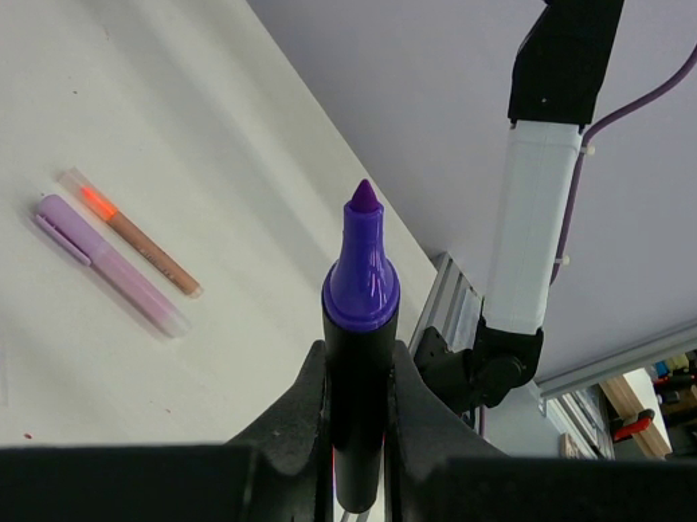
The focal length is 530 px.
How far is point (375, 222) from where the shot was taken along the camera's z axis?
98 millimetres

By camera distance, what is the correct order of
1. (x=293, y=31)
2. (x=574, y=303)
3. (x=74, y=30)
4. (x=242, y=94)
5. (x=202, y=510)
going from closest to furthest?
(x=202, y=510)
(x=74, y=30)
(x=242, y=94)
(x=293, y=31)
(x=574, y=303)

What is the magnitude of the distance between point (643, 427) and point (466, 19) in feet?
2.90

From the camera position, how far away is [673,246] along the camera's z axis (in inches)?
28.41

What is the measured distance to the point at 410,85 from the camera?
29.13 inches

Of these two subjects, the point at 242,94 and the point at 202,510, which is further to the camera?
the point at 242,94

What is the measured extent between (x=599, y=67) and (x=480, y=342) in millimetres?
257

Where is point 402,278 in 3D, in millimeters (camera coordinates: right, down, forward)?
(70, 23, 679)

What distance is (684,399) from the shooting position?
153.21 inches

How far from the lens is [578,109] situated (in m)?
0.38

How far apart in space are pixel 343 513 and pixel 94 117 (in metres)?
0.36

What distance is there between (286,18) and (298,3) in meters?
0.03

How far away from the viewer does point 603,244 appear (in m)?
0.75

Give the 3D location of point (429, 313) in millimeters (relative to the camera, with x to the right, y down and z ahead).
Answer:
(107, 69, 689)

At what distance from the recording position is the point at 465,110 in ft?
2.40

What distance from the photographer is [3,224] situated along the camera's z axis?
0.31 m

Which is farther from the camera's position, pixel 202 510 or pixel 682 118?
pixel 682 118
